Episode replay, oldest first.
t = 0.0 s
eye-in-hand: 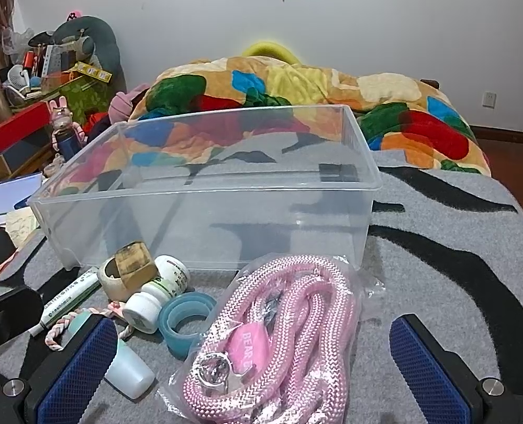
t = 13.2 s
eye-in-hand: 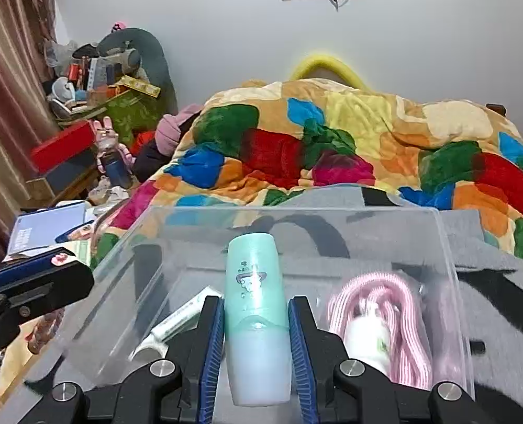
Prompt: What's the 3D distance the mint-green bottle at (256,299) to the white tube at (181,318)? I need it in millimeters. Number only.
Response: 163

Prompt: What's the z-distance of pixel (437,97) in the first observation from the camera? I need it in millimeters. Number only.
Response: 760

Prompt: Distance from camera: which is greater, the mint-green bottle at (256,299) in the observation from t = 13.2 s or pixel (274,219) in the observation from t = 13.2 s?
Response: pixel (274,219) in the observation from t = 13.2 s

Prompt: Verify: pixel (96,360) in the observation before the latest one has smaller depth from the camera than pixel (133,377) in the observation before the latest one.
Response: yep

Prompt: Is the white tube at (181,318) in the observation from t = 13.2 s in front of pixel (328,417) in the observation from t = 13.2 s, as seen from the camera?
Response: nope

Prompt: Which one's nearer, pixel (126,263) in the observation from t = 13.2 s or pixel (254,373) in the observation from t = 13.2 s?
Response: pixel (254,373) in the observation from t = 13.2 s

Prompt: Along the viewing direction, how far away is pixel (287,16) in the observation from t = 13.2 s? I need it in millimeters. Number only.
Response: 1407

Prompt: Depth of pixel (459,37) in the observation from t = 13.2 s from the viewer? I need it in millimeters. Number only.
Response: 1186

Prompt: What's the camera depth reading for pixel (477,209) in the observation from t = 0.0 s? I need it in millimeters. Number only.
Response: 256

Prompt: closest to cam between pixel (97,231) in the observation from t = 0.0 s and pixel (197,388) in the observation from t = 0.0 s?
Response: pixel (197,388) in the observation from t = 0.0 s

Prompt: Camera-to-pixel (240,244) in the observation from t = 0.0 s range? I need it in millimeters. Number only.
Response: 216

